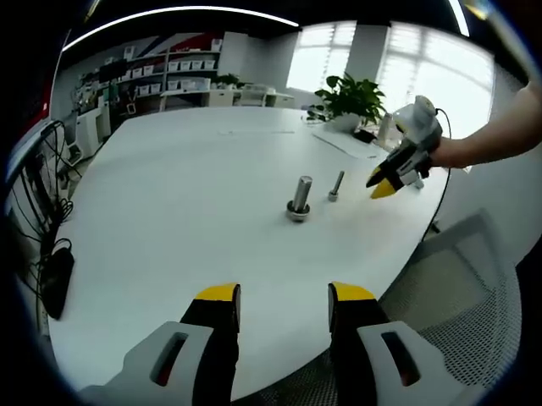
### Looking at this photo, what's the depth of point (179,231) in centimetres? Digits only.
21.0

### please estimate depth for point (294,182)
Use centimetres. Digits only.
36.1

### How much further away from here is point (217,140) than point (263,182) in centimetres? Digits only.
13.5

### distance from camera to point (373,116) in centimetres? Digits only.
89.2

